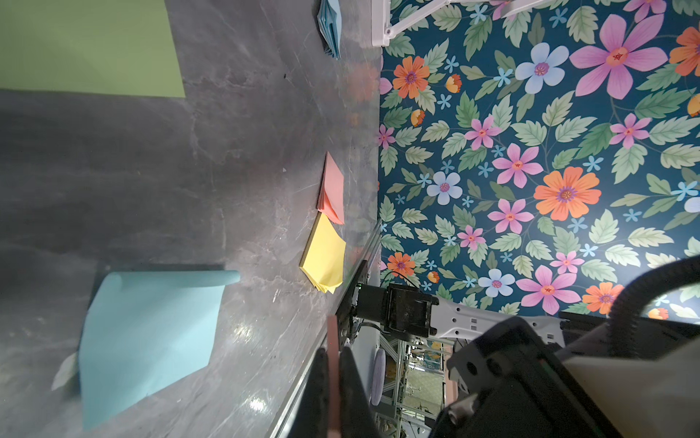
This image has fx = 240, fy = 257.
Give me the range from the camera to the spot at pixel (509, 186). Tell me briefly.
Close to 0.640 metres.
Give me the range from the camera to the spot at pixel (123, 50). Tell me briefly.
Close to 0.105 metres.
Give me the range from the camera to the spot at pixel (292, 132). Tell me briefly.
Close to 0.239 metres.
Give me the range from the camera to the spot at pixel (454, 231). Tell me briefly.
Close to 0.727 metres.
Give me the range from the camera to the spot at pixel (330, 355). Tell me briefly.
Close to 0.083 metres.
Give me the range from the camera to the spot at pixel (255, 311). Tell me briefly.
Close to 0.208 metres.
